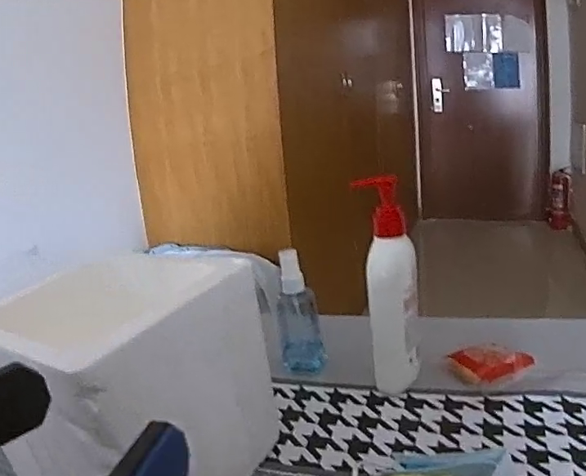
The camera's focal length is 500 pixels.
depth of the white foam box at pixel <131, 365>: 26.0 centimeters
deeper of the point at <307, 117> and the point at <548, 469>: the point at <307, 117>
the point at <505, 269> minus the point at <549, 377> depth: 230.6 centimeters
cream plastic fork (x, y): no cream plastic fork in this image
